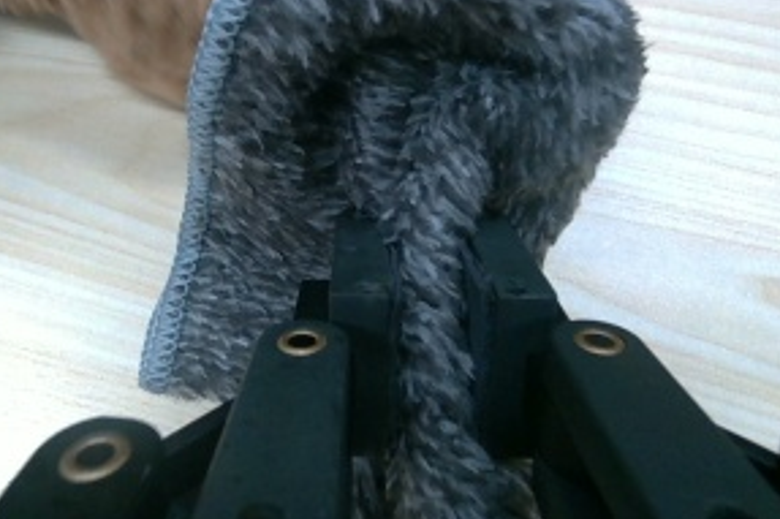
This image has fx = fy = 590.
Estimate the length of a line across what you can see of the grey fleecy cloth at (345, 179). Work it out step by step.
Real size ~ 6.0 cm
Endpoints: (194, 144), (559, 229)
Size in the image = sqrt((559 - 194)**2 + (229 - 144)**2) = 375 px
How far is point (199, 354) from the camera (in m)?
0.107
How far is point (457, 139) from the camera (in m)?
0.083
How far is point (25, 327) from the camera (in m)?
0.161
